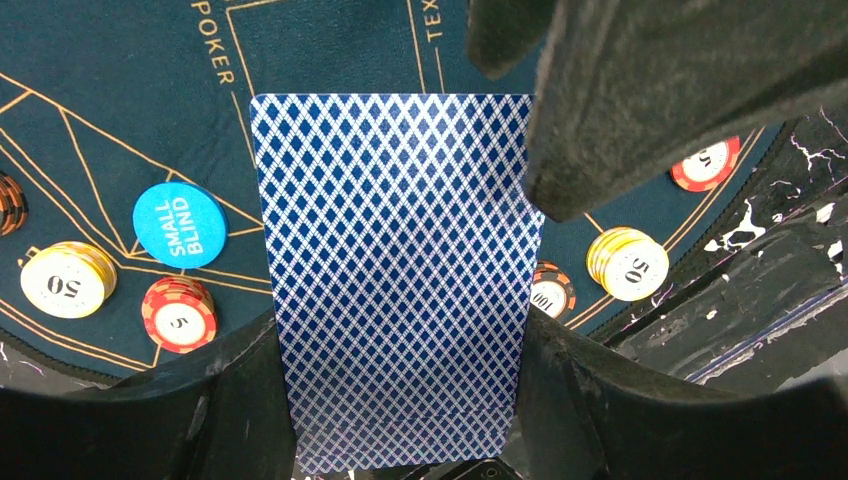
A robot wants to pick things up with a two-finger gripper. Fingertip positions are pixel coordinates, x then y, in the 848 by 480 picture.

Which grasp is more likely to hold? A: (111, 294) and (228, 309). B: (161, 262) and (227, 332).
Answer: B

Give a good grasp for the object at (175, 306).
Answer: [[134, 274], [232, 335]]

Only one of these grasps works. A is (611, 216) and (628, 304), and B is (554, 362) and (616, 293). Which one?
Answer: A

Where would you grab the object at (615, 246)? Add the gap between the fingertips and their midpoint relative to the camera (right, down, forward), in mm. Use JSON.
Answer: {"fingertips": [[589, 297], [658, 222]], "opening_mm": 62, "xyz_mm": [130, 10, 270]}

